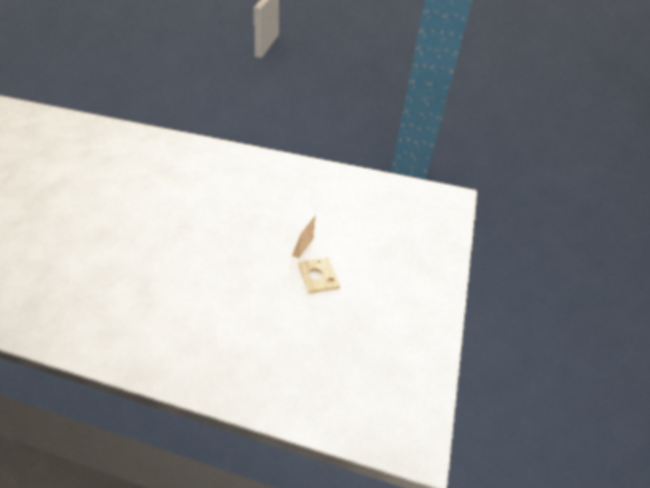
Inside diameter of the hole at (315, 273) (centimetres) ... 2.6 centimetres
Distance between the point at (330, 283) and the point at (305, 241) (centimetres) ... 8.9 centimetres
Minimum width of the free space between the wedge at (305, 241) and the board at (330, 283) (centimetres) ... 1.4 centimetres
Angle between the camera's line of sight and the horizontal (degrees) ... 45 deg
